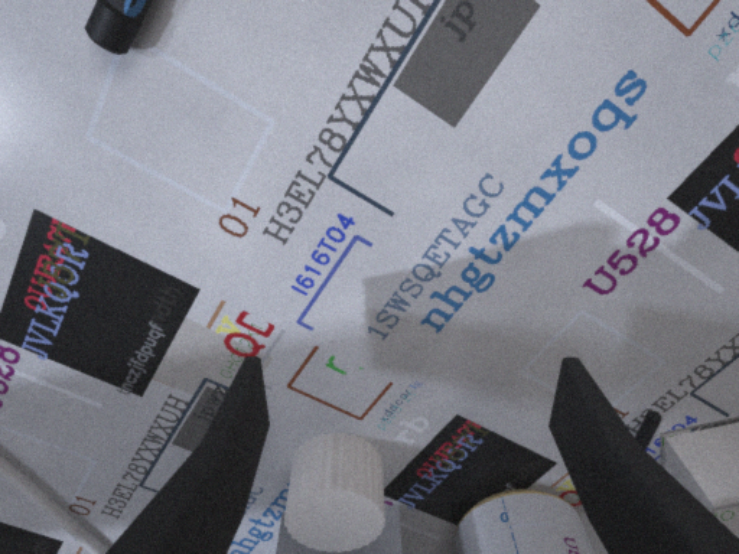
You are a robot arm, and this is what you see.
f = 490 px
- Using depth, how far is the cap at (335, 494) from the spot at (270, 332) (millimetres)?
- 59mm or so.
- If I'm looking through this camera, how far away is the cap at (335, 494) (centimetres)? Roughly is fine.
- 16cm, roughly.
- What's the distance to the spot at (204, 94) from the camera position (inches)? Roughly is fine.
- I'd estimate 5in.
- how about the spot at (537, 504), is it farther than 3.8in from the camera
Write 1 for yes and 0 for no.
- 1
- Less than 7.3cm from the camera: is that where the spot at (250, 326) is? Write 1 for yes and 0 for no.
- 0
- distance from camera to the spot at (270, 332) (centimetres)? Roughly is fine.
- 16cm from the camera.
